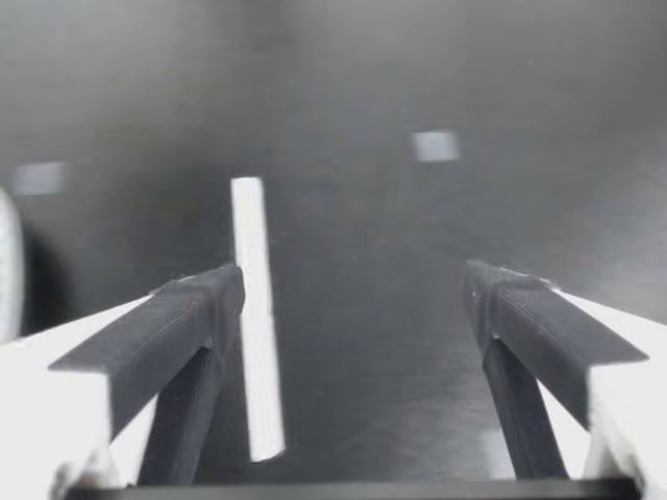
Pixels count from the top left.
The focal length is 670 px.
the spot at pixel column 368, row 372 further from lens than the spot at pixel column 578, row 57
Return a boolean.
False

Tell me if the spot at pixel column 448, row 240 is nearer to the camera than 20cm. Return a boolean.
False

Checking: how far is the spot at pixel column 359, row 465 from my camera right now? Report lengths in cm. Digits only.
27.7

Could you estimate how far the spot at pixel column 319, row 73 is from the camera? Report lengths in cm. Digits only.
34.6

is the spot at pixel column 312, row 470 behind the spot at pixel column 466, row 120 depth-wise
Return a boolean.
False

